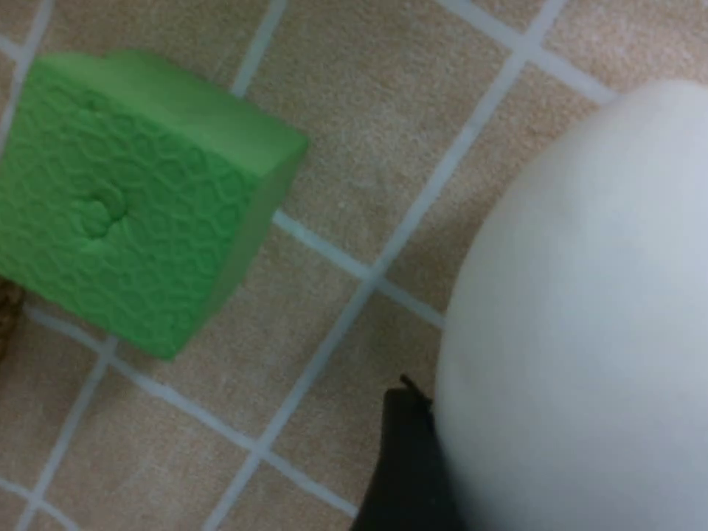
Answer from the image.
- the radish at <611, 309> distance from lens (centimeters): 8.1
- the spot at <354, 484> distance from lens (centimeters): 15.0
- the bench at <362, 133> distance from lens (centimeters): 12.6
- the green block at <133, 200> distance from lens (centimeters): 10.2
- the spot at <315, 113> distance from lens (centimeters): 12.6
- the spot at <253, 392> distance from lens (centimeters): 14.8
